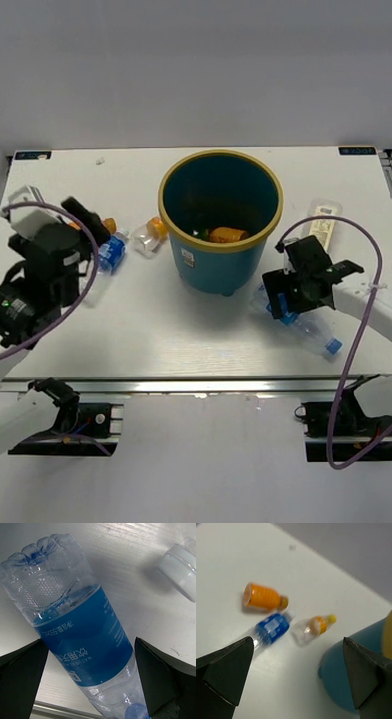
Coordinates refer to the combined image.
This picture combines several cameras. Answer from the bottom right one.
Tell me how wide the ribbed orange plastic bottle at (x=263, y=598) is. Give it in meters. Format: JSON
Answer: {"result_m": 0.062}
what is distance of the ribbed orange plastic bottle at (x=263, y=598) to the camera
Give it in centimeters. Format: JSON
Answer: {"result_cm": 40.8}
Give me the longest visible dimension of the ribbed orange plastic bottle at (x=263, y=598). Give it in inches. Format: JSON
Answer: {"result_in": 4.8}
